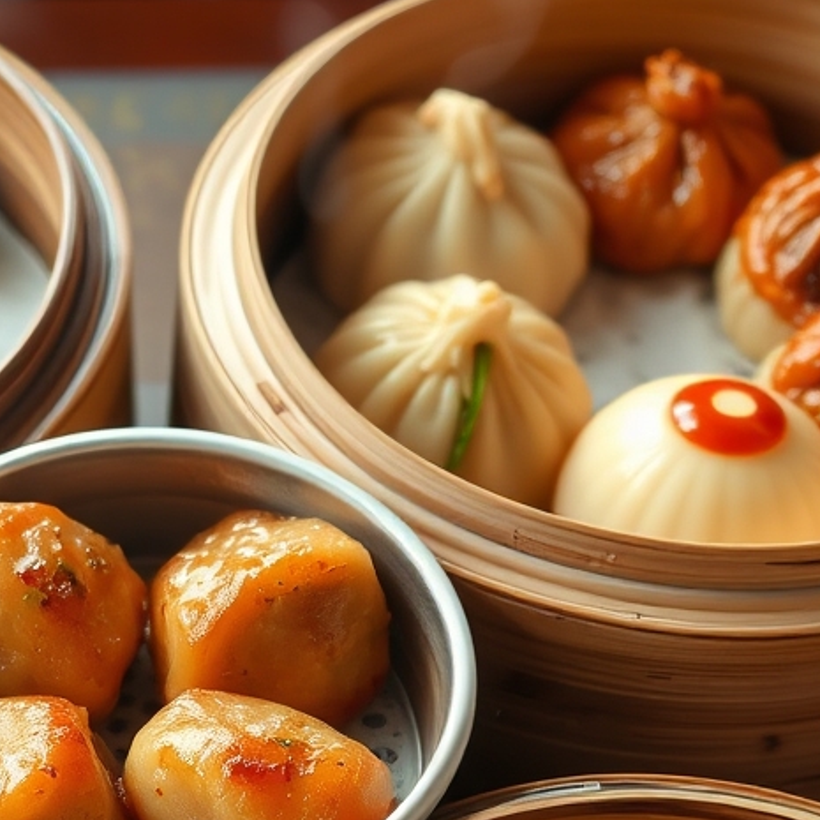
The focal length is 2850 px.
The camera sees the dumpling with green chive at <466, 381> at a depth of 49.2 cm.
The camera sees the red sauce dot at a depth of 47.5 cm.
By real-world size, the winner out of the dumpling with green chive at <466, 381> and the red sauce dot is the dumpling with green chive.
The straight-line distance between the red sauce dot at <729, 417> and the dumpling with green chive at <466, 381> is 4.6 cm.
